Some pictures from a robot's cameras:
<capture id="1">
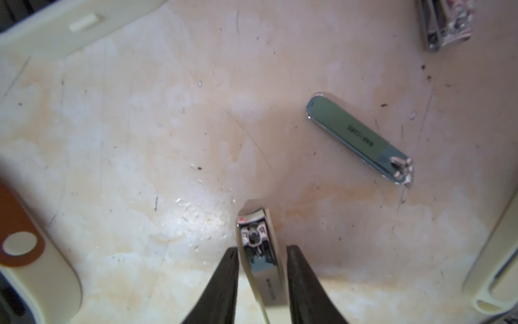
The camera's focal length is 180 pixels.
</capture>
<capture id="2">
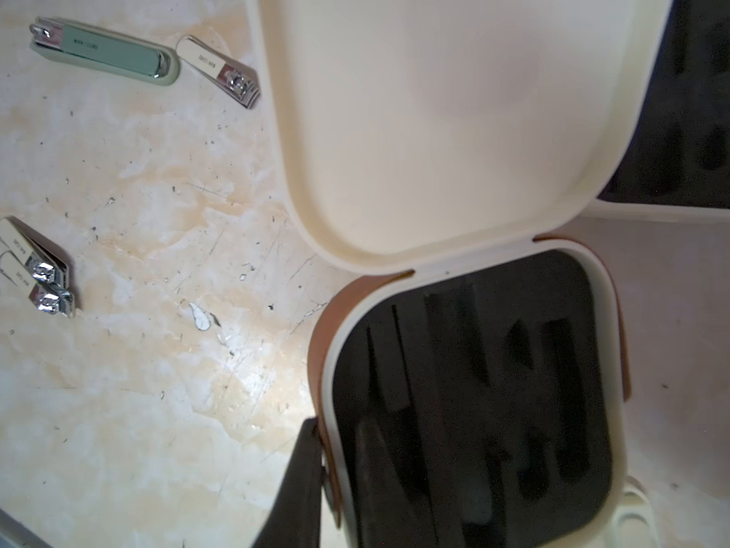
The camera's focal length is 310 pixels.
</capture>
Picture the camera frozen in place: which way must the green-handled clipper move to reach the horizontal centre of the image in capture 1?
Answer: left
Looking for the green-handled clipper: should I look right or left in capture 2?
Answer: left
